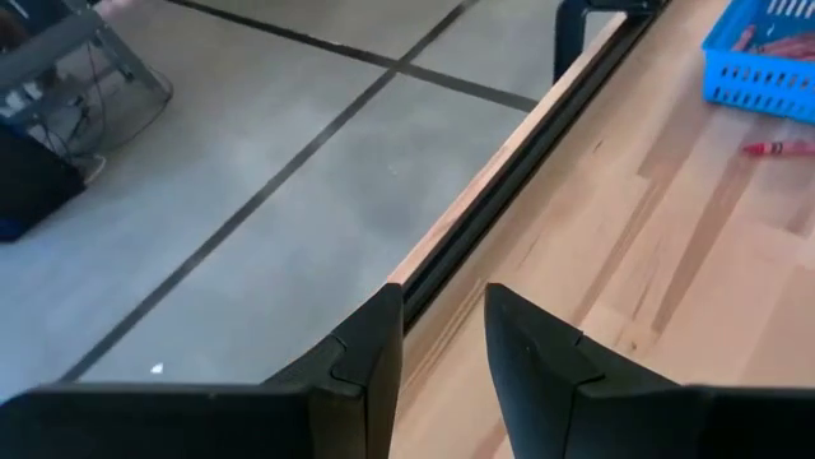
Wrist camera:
1. Which direction of camera yaw, right or left, would take the red crayon at (796, 147) farther from the middle of the image?
Left.
2. If the two vertical halves of the frame changed places, would the red crayon at (796, 147) be found to the left of the centre line?
Yes.
3. If the blue basket at (754, 82) were pushed directly away from the centre of the photo, which way would it move in the image, right or left?
Right.
